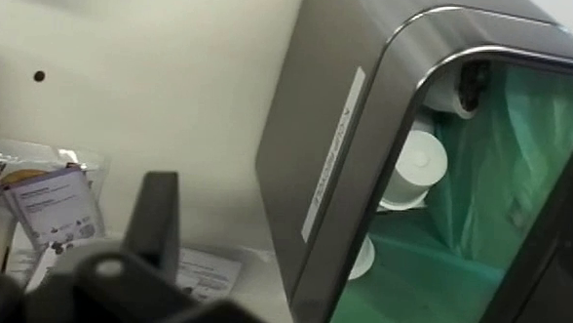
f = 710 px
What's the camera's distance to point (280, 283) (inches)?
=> It's about 26.9 inches away.
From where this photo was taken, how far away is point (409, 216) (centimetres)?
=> Roughly 52.7 centimetres from the viewpoint.
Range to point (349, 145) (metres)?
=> The depth is 0.404 metres.
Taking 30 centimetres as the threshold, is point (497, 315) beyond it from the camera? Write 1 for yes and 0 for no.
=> 1
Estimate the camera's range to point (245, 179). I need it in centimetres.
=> Point (245, 179) sits about 61.1 centimetres away.
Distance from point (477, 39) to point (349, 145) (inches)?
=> Around 3.9 inches, point to point.
